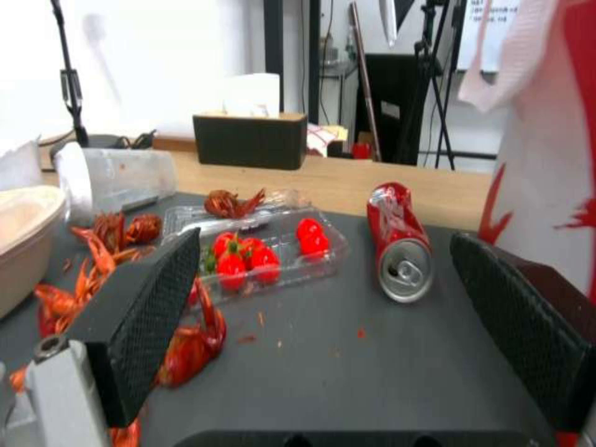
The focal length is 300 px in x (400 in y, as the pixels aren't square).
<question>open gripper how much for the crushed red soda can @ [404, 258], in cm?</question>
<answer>Approximately 5.0 centimetres</answer>
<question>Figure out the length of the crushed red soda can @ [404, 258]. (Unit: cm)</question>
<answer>Approximately 14.1 centimetres</answer>
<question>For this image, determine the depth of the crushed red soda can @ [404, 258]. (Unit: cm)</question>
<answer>Approximately 30.0 centimetres</answer>
